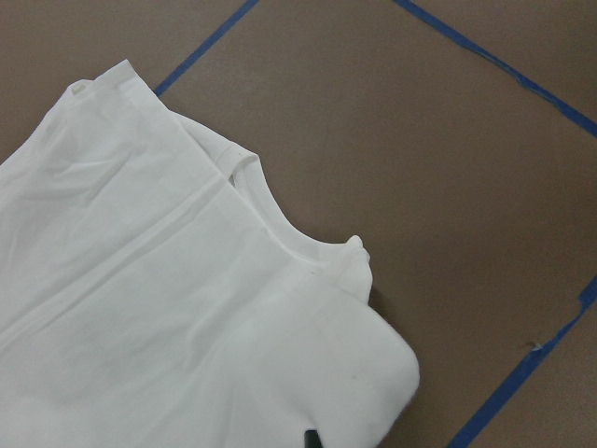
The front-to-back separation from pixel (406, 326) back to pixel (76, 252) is 0.055 m.
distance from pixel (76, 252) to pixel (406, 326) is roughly 0.289 m
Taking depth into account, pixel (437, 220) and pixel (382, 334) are 0.109 m apart.
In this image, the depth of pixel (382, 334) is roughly 0.292 m.
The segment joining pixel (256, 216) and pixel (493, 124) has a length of 0.214 m.
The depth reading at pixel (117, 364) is 0.350 m.
